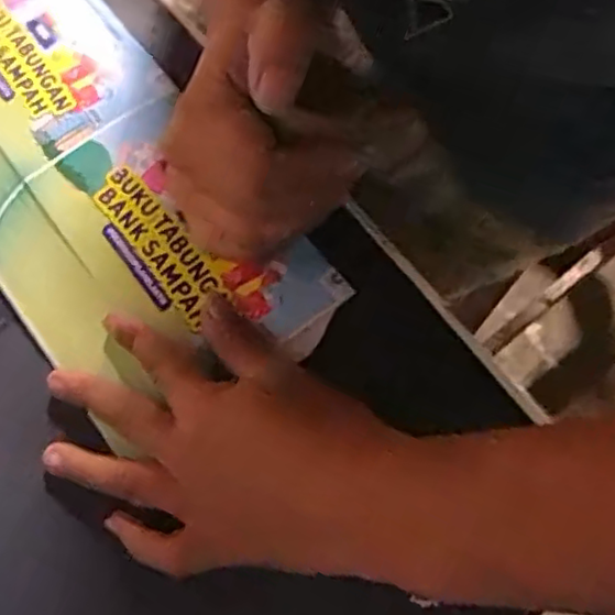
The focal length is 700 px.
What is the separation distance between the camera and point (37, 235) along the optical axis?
1.166 ft

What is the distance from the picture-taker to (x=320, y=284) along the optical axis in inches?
14.42

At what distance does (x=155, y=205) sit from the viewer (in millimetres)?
361

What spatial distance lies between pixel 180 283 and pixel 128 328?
36 millimetres

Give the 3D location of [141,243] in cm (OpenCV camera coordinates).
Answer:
(-8.8, -3.4, 35.5)

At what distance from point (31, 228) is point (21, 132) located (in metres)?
0.06

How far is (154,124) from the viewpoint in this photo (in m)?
0.38

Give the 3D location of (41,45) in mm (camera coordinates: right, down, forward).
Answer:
(-155, -154, 377)

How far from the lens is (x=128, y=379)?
13.04 inches

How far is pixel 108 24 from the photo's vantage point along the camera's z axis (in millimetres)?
398

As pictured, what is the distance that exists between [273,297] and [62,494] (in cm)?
14.2

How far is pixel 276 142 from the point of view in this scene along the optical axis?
0.28m

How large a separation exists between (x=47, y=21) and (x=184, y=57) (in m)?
0.09

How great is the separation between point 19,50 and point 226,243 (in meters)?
0.18

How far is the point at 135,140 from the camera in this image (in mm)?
369

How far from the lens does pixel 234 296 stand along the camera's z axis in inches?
14.00

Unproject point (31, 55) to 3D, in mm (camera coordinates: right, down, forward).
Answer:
(-160, -147, 374)
